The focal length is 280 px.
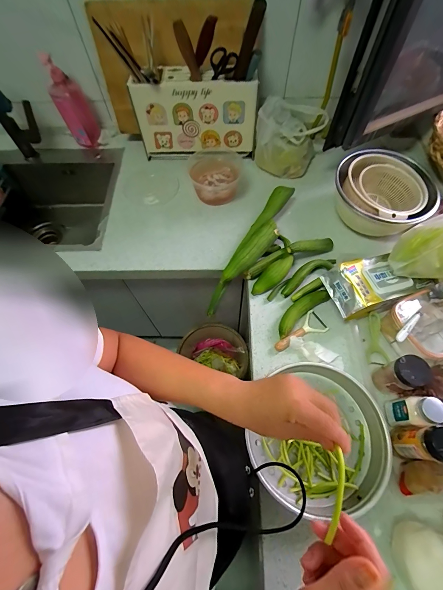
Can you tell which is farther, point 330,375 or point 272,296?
point 272,296

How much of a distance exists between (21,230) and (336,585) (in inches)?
48.68

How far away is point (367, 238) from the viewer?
78.4 centimetres

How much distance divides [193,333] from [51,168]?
31.78 inches

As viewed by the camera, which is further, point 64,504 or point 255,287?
point 255,287

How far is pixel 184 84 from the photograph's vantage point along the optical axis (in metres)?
0.740

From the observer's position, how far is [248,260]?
0.680 m

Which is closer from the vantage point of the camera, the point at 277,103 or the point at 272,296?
the point at 272,296

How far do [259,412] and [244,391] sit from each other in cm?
2.8

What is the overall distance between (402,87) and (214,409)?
99.2 cm

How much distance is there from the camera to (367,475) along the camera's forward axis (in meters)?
0.523

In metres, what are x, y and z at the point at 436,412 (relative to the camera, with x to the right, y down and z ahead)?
(0.370, 0.201, 0.473)

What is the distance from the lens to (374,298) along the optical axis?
58.3 centimetres

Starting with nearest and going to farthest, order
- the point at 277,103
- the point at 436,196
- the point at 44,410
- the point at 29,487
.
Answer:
1. the point at 29,487
2. the point at 44,410
3. the point at 436,196
4. the point at 277,103

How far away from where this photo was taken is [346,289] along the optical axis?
608 mm

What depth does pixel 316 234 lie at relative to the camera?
0.810m

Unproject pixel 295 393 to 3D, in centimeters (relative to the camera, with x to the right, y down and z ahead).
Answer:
(7.6, 10.2, 28.5)

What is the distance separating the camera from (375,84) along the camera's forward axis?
2.002ft

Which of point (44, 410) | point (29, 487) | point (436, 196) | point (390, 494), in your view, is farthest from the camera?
point (436, 196)

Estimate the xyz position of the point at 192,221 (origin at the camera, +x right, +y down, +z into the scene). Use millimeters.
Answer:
(-88, -218, 820)

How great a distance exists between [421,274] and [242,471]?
0.535m

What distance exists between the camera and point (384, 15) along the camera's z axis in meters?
0.520

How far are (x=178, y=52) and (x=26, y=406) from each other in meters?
1.034
